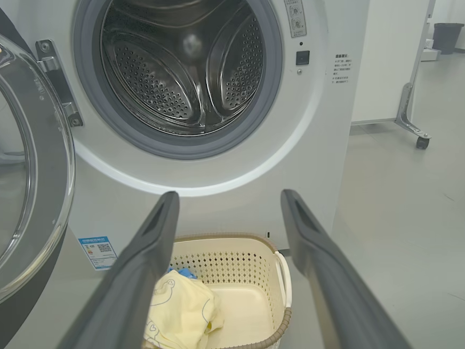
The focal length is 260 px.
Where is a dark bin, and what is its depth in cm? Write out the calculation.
Pixel: (446, 30)
Opposite edges: (447, 53), (449, 23)
Span in pixels = sqrt((449 - 447)^2 + (53 - 23)^2) = 30 px
Actual span: about 28.5 cm
Distance from the camera = focal length * actual span / span in pixels = 260 * 28.5 / 30 = 247.0 cm
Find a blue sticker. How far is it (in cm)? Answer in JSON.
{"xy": [98, 248], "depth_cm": 59.1}
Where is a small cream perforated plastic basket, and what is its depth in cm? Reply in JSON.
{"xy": [235, 261], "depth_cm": 56.5}
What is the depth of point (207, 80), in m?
0.687
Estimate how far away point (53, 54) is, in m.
0.400
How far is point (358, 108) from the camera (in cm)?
112.5
